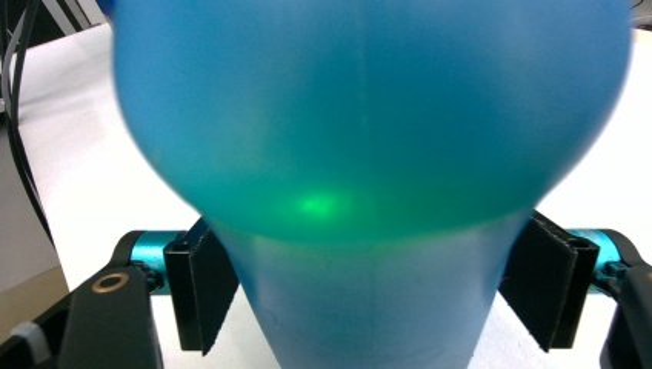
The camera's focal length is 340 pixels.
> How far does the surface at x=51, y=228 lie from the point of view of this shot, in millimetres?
238 mm, roughly.
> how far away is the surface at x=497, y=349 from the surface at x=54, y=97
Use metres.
Roughly 0.485 m.
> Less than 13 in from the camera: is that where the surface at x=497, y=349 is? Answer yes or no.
yes
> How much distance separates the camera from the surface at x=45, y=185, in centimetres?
I'd say 27.1 cm.
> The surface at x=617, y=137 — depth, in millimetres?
Around 242 mm.
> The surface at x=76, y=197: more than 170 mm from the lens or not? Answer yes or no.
yes
